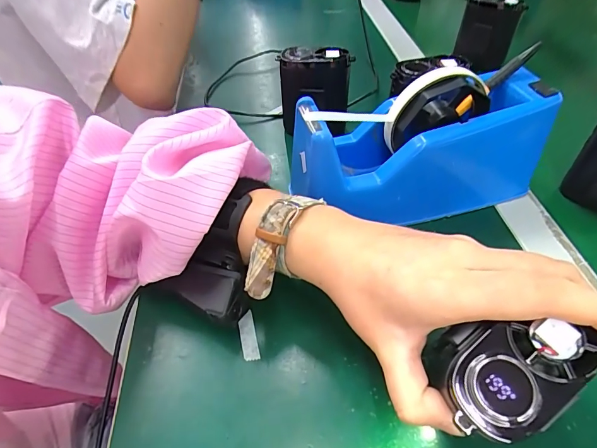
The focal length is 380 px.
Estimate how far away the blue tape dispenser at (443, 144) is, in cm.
30.7
